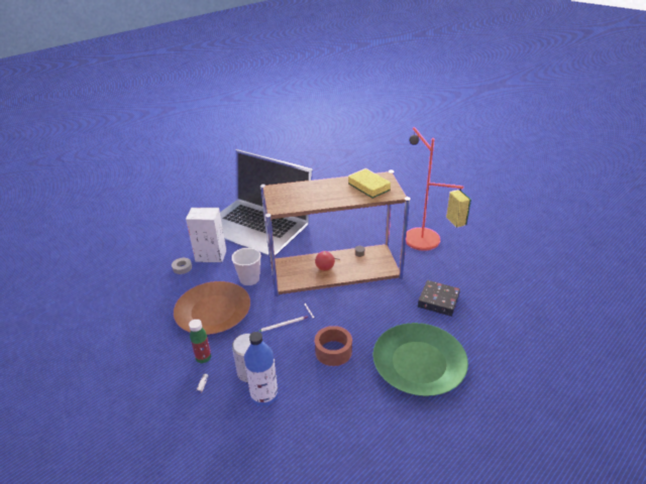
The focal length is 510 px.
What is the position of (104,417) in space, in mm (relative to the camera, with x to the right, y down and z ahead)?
(-529, 426, 1231)

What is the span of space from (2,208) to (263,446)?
1.551m

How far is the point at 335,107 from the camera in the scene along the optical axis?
2.779m

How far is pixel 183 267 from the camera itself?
1659 millimetres

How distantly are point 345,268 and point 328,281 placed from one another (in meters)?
0.084

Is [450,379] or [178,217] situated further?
[178,217]

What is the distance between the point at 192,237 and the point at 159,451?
700 mm

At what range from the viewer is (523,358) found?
4.412 feet

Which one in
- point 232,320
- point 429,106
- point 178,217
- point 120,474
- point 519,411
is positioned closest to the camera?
point 120,474

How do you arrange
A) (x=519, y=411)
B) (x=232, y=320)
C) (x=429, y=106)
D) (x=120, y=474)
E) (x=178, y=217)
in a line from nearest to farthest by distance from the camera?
(x=120, y=474) < (x=519, y=411) < (x=232, y=320) < (x=178, y=217) < (x=429, y=106)

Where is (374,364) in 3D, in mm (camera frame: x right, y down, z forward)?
(134, 316, 1310)

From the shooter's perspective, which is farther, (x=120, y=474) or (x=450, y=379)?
(x=450, y=379)

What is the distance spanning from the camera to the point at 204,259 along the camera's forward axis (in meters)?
1.704

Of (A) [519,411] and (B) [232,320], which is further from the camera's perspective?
(B) [232,320]

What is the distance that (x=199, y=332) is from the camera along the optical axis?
1.303 meters

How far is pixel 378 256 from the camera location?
5.537 feet

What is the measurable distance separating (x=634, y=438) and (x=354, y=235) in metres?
1.003

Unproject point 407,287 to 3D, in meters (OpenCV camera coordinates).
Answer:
(0.262, 0.143, 1.581)

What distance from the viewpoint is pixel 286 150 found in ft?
7.771

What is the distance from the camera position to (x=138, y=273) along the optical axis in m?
1.670

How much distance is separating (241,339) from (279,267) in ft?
1.359

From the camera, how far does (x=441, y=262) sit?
1.676 metres

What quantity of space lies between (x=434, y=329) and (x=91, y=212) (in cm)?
138.8
